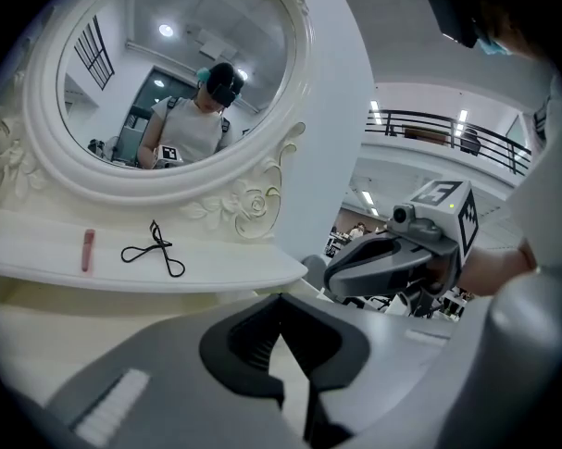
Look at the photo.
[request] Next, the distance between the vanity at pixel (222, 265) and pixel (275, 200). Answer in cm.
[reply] Around 19.3 cm.
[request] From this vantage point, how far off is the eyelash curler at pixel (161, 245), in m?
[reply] Around 0.156 m.
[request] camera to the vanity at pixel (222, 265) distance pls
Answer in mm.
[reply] Around 205 mm.
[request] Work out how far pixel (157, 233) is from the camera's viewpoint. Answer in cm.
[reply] Around 16.7 cm.
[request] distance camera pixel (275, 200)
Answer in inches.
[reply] Around 13.1 in.
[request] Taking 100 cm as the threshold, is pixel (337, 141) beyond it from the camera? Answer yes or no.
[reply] No.
